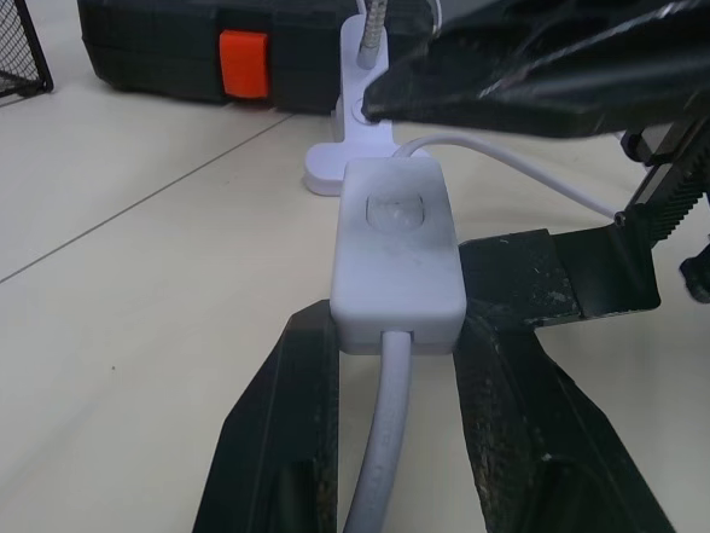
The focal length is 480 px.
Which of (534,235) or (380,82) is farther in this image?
(534,235)

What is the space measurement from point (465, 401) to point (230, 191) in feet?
0.675

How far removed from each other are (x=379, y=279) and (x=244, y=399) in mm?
30

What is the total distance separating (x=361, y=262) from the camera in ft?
0.286

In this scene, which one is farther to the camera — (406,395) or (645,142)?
(645,142)

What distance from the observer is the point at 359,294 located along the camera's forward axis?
3.26 inches

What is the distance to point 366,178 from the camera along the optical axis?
0.107 metres

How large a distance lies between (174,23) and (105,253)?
0.175 m

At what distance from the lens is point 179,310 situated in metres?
0.191

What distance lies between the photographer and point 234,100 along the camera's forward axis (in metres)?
0.346

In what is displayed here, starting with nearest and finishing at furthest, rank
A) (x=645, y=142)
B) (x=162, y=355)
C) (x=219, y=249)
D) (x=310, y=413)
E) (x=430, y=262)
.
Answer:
1. (x=310, y=413)
2. (x=430, y=262)
3. (x=645, y=142)
4. (x=162, y=355)
5. (x=219, y=249)

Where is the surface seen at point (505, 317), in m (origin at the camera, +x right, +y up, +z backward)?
(0.026, -0.009, -0.083)

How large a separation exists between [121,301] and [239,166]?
11.8 centimetres

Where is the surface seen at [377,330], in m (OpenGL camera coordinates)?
(0.004, -0.011, -0.084)

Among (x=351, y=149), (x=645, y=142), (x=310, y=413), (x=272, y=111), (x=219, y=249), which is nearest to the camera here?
(x=310, y=413)

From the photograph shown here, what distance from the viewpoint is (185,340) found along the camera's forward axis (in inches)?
7.05

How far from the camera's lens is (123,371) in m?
0.167

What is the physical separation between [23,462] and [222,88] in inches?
10.37

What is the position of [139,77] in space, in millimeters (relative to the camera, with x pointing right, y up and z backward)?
(-150, 132, -330)

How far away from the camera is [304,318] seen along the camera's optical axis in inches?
3.46

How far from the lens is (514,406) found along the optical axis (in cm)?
6.4

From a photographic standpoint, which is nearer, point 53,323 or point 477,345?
point 477,345
